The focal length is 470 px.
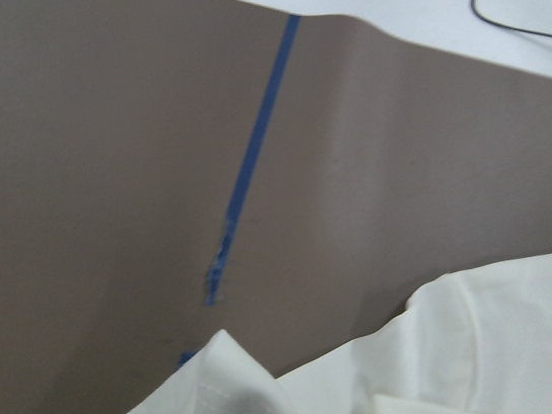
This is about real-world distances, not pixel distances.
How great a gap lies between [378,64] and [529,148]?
0.139m

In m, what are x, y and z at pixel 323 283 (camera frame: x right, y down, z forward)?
(0.032, 0.052, 0.319)

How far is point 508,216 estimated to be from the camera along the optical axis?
1.167 ft

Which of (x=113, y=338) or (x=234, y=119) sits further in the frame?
(x=234, y=119)

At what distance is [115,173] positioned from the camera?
33.6cm

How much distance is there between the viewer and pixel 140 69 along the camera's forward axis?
37.5cm

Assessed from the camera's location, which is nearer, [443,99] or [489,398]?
[489,398]

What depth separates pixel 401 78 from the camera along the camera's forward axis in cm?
39.8

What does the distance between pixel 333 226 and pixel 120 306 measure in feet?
0.506

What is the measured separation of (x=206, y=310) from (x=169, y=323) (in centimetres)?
2.4

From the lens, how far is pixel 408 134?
377mm

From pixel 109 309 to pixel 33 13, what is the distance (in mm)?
263

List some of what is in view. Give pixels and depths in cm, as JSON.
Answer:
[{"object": "cuff", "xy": [240, 382], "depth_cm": 19.1}]

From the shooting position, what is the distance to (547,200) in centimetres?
36.5

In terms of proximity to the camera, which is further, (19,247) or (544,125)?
(544,125)

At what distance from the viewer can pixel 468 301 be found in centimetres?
32.5

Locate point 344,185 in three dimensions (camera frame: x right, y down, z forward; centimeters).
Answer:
(5.1, -1.6, 35.1)

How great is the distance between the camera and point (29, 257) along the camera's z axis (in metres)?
0.304
